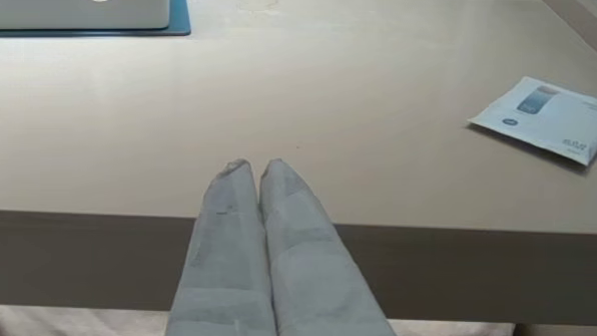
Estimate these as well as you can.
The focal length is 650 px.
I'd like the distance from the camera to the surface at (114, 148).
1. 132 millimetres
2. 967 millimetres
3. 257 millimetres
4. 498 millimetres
4
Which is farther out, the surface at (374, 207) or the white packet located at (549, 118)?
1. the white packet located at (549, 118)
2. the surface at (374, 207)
1
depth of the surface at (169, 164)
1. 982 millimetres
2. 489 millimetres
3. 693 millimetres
2
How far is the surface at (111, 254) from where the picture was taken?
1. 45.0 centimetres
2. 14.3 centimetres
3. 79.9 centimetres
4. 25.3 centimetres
1
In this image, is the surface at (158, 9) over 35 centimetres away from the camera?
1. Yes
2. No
1
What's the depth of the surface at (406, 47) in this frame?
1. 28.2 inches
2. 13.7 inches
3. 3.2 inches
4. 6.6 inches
1
